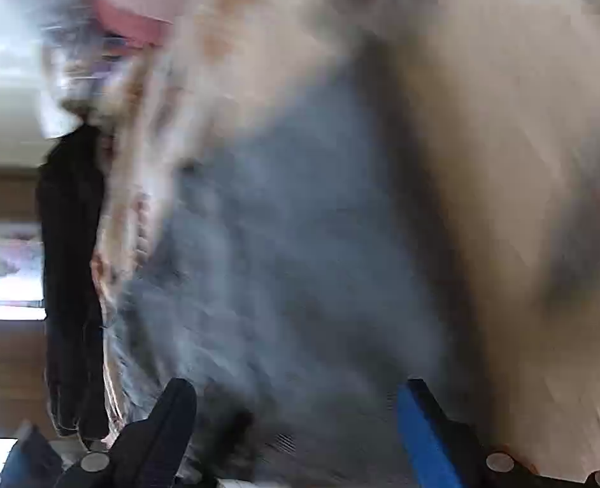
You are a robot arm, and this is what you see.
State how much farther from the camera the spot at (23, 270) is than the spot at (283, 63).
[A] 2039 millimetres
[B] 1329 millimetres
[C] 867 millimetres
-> C
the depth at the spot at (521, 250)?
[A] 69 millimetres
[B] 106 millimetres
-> B
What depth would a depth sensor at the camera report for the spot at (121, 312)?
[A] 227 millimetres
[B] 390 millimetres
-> B
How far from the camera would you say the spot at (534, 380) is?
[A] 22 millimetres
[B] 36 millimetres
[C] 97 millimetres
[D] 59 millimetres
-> C
